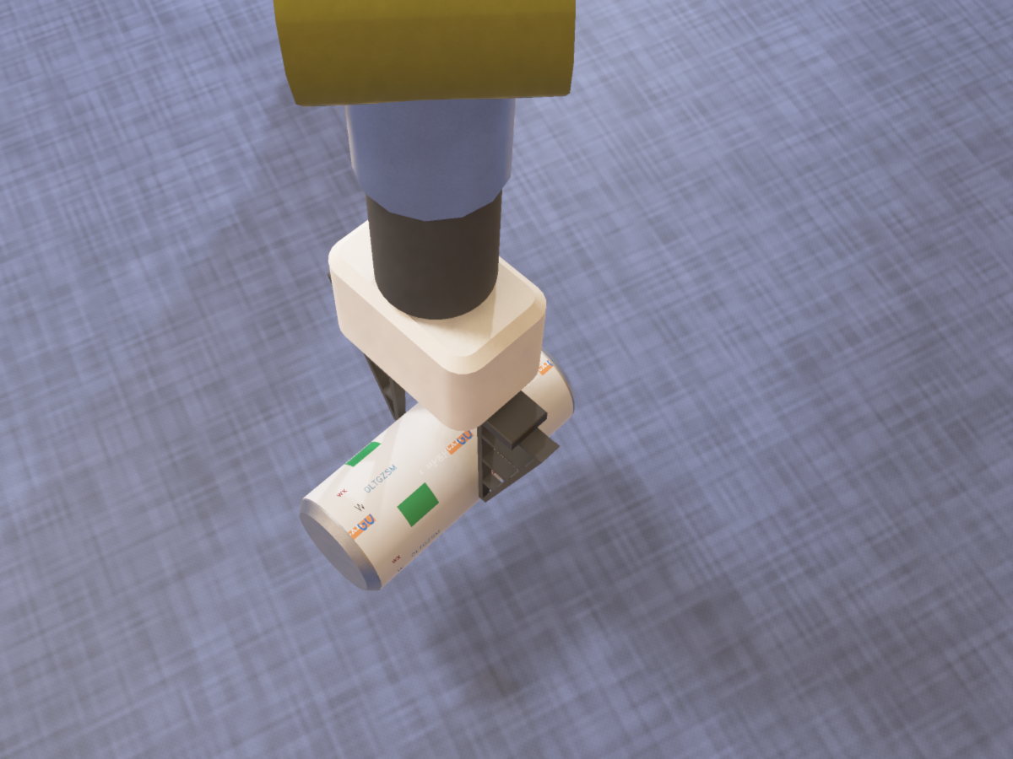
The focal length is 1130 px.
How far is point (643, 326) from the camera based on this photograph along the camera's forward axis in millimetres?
678

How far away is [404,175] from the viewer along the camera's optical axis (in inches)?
12.72

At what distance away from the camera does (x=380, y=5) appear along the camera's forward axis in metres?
0.26

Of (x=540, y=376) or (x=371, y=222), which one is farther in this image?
(x=540, y=376)

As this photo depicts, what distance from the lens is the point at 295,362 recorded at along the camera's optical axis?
66.7 centimetres

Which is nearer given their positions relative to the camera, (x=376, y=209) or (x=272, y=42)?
(x=376, y=209)

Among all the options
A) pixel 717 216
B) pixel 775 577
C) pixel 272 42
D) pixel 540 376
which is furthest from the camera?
pixel 272 42

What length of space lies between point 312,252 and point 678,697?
0.34m

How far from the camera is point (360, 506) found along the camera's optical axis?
48.3 cm

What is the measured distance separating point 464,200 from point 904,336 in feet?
1.39

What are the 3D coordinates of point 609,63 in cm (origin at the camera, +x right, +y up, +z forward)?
(7.1, 21.7, 77.2)

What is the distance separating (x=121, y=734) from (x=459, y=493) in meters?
0.23

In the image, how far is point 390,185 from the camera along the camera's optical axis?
1.079ft

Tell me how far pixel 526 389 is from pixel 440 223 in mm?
185

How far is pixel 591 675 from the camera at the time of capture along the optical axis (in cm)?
58.4

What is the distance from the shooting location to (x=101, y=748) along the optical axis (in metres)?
0.57

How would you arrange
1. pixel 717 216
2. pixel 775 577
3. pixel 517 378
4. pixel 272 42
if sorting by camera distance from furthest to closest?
pixel 272 42
pixel 717 216
pixel 775 577
pixel 517 378

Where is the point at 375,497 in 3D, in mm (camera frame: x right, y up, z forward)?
(-57, -51, 486)

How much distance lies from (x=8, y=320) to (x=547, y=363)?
35.6 centimetres

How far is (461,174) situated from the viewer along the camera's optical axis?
1.059 feet

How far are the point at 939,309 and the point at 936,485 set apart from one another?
0.380 ft

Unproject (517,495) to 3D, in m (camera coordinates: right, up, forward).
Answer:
(0.006, -0.065, 0.629)

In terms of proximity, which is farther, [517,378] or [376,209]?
[517,378]
